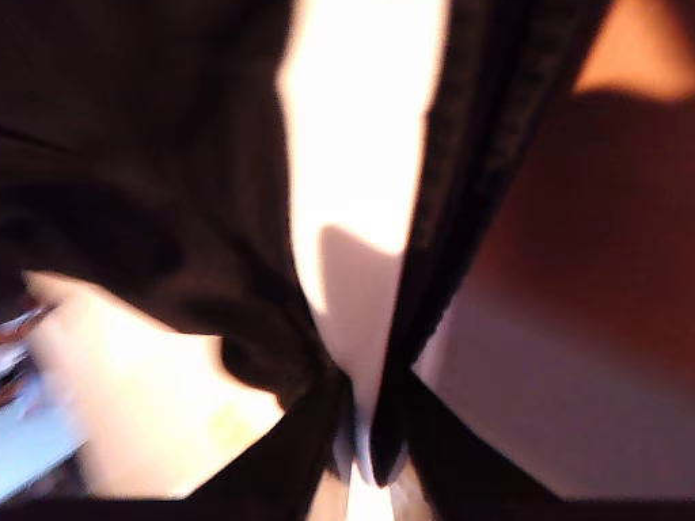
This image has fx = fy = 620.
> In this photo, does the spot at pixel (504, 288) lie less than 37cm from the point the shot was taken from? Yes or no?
Yes
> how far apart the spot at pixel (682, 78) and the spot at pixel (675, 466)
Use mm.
89
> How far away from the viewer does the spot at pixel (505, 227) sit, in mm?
147
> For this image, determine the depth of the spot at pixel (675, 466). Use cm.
14.2
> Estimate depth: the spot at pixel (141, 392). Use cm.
36.7
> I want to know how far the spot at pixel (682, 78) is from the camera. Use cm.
10.5
